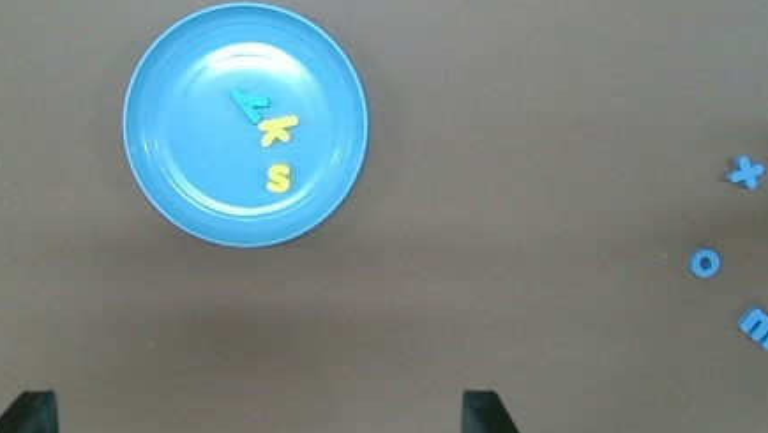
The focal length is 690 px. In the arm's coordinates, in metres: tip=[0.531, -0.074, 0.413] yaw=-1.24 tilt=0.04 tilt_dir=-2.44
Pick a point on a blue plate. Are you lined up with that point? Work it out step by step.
Blue plate: pixel (177, 193)
Going straight down, the gripper lands at: (286, 158)
Offset right in the picture ~ -0.090 m
Offset up in the picture ~ -0.026 m
Picture right, in the arm's axes = (cos(yaw), sin(yaw)) = (cos(-1.24), sin(-1.24)) = (0.325, -0.946)
Picture up, in the arm's axes = (-sin(yaw), cos(yaw)) = (0.946, 0.325)
Move = offset right * picture right + offset up * picture up = -0.090 * (0.325, -0.946) + (-0.026) * (0.946, 0.325) = (-0.054, 0.077) m
Target = tip + move = (0.531, -0.074) + (-0.054, 0.077) = (0.477, 0.003) m
Length of the move = sqrt((-0.054)**2 + 0.077**2) = 0.094 m
Lined up (within 0.02 m)? 0.094 >= 0.02, so no
